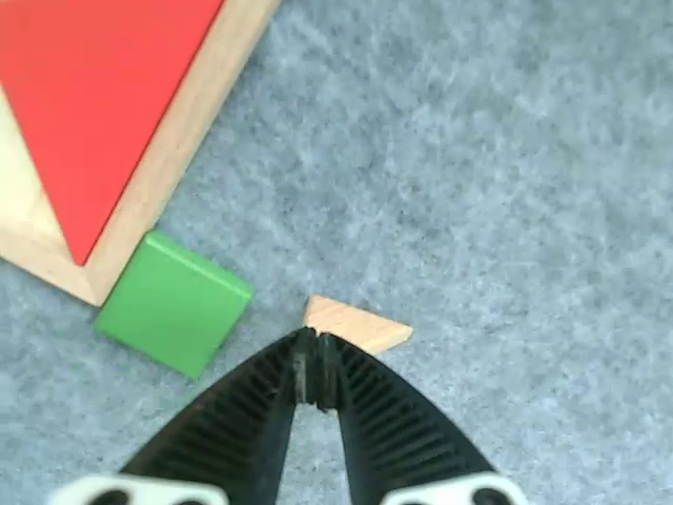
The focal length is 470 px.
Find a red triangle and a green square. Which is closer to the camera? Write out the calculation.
Red triangle: at (96, 95), depth ~ 12.0 cm
Green square: at (174, 305), depth ~ 14.0 cm
Depths: 12.0 < 14.0
Answer: red triangle
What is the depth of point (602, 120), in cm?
13.4
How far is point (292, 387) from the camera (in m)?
0.109
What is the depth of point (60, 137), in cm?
12.3
